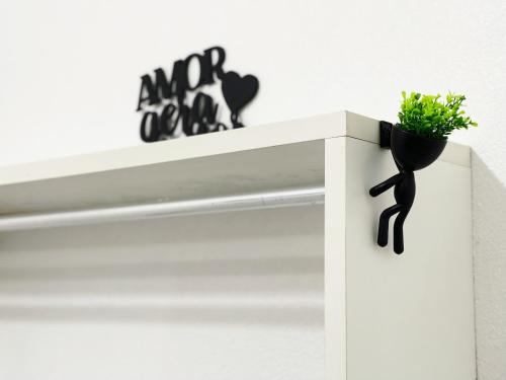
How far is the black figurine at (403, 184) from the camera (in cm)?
70.9
